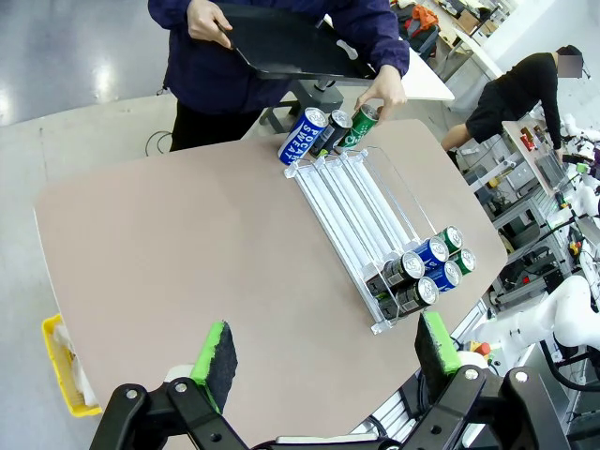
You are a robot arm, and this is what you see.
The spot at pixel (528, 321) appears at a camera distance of eighty-two centimetres.
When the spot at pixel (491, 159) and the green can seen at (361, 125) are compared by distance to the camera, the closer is the green can seen at (361, 125).
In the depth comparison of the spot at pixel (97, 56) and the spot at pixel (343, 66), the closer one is the spot at pixel (343, 66).
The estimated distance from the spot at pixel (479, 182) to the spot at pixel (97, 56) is two hundred sixty-one centimetres.
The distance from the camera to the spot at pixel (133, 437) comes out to eight centimetres.
